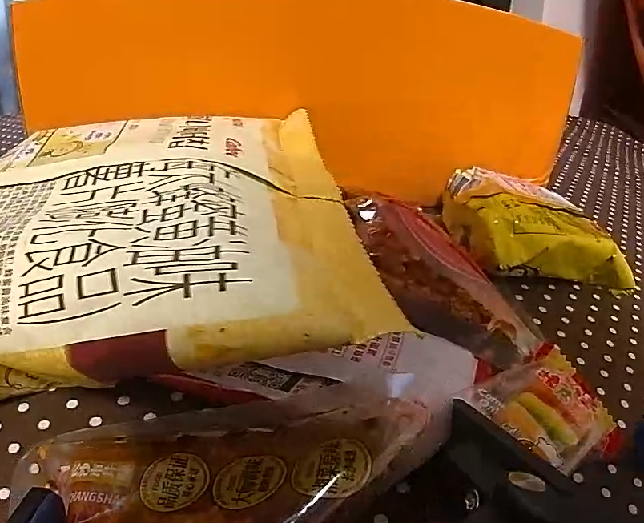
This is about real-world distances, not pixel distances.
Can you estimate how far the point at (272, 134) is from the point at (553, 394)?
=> approx 139 mm
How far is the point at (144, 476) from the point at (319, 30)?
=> Somewhere around 188 mm.
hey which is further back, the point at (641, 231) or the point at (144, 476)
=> The point at (641, 231) is the more distant one.
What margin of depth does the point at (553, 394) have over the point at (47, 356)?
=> by 43 mm
